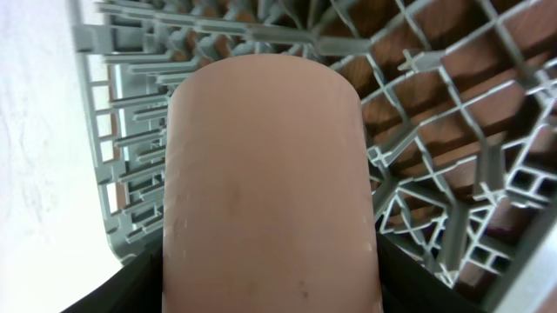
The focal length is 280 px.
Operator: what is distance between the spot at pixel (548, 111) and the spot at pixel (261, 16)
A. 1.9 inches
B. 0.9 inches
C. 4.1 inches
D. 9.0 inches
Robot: D
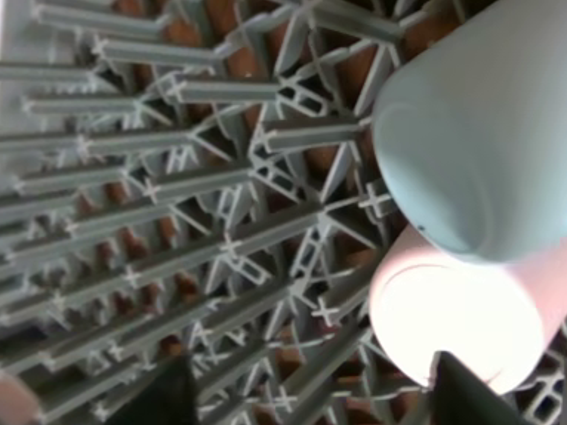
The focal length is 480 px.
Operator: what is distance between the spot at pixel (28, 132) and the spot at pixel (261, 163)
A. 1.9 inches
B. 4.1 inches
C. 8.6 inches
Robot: C
